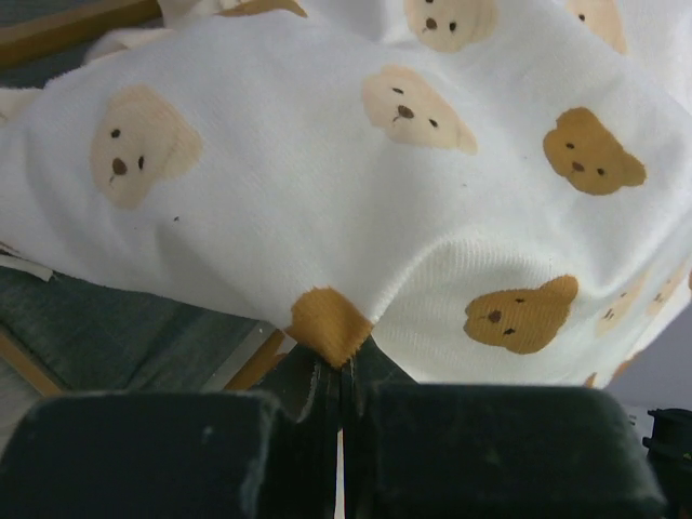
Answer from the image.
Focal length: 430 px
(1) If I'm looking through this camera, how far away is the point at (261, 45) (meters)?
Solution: 0.142 m
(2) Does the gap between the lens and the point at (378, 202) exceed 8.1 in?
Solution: no
